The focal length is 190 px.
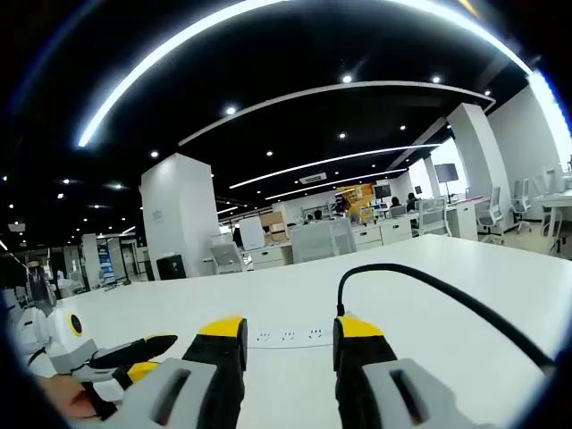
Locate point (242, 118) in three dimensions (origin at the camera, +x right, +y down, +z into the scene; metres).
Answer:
(-0.791, -1.866, 2.792)

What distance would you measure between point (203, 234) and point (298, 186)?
3278mm

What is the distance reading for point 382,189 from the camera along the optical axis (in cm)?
453.6

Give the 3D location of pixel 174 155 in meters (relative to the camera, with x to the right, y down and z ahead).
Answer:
(-1.818, -1.148, 2.458)

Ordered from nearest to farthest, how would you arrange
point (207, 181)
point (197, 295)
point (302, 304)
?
point (302, 304), point (197, 295), point (207, 181)

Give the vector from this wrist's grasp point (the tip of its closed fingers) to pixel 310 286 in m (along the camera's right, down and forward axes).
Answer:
(0.048, 0.106, 0.364)

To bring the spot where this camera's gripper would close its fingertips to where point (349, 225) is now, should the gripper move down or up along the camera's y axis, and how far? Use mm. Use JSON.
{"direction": "up", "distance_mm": 64}

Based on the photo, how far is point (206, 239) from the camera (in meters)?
2.905

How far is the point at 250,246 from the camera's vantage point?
7.601 feet

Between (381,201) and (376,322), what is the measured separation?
509.1 centimetres

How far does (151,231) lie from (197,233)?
35.08 inches

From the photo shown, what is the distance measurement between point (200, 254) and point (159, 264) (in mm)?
698

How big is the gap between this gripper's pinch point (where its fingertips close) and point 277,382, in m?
0.127

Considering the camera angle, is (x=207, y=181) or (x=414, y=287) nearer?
(x=414, y=287)

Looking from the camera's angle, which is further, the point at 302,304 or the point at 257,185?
the point at 257,185

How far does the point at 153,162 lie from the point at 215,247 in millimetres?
2267

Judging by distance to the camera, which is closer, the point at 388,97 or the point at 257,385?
the point at 257,385

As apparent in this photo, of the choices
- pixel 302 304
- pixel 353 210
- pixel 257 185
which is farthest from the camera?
pixel 257 185

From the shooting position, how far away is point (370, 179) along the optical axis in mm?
5564

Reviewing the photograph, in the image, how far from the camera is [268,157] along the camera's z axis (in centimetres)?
454.3

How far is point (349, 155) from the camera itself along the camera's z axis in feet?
15.399

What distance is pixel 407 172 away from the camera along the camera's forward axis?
522.4 centimetres

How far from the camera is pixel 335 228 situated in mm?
1297

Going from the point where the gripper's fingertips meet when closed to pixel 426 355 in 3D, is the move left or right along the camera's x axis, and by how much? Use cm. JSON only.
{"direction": "right", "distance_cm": 13.9}

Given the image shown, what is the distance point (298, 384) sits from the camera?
0.151 metres

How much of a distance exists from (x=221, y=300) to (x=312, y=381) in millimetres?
420

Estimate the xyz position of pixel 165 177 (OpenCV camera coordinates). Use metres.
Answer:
(-1.965, -0.793, 2.484)
